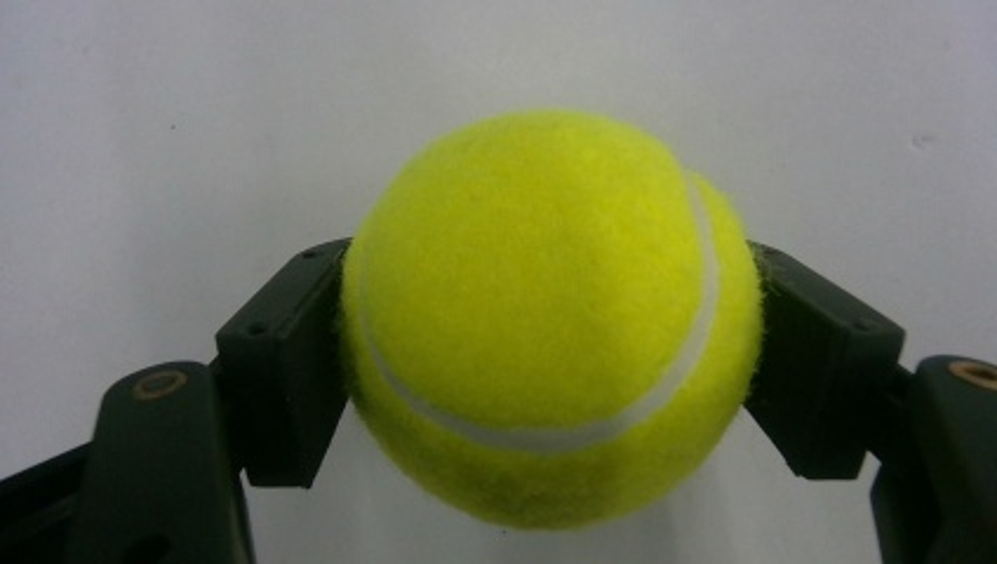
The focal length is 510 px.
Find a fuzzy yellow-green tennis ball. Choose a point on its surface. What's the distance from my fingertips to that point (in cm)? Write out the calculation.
Where the fingertips would meet: at (538, 311), depth: about 11.2 cm
Fuzzy yellow-green tennis ball: at (551, 294), depth: about 6.9 cm
Forward = object depth - fingertip depth = 6.9 - 11.2 = -4.3 cm
Right of the fingertips: about -0.2 cm
Down from the fingertips: about -0.5 cm
Distance = sqrt(forward^2 + right^2 + down^2) = sqrt((-4.3)^2 + (-0.2)^2 + (-0.5)^2) = 4.3 cm
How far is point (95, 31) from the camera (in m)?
0.129
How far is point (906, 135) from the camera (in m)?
0.126
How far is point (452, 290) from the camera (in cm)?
7.1
